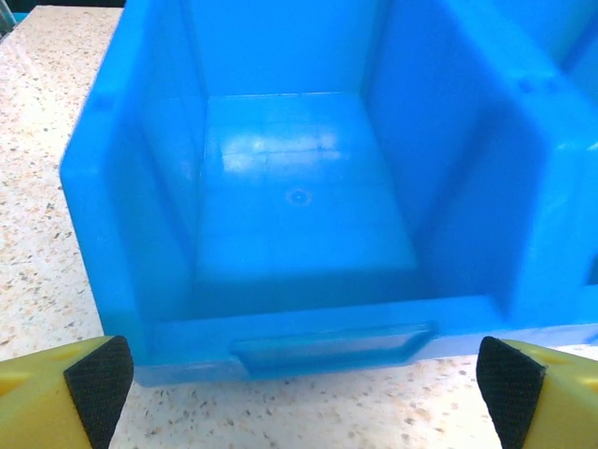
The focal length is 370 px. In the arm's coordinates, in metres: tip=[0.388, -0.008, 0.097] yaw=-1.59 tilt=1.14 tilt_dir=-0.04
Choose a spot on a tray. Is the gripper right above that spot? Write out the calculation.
Tray: pixel (112, 187)
Going straight down, the gripper lands at: (294, 421)
Offset right in the image ~ -0.056 m
Offset up in the image ~ 0.041 m
Image right, in the arm's axes = (cos(yaw), sin(yaw)) = (cos(-1.59), sin(-1.59)) = (-0.019, -1.000)
Image up, in the arm's axes = (-sin(yaw), cos(yaw)) = (1.000, -0.019)
Move = offset right * image right + offset up * image up = -0.056 * (-0.019, -1.000) + 0.041 * (1.000, -0.019) = (0.042, 0.055) m
New position = tip + move = (0.388, -0.008) + (0.042, 0.055) = (0.430, 0.047) m
Length of the move = sqrt(0.042**2 + 0.055**2) = 0.069 m
Lined up (within 0.02 m)? 0.069 >= 0.02, so no
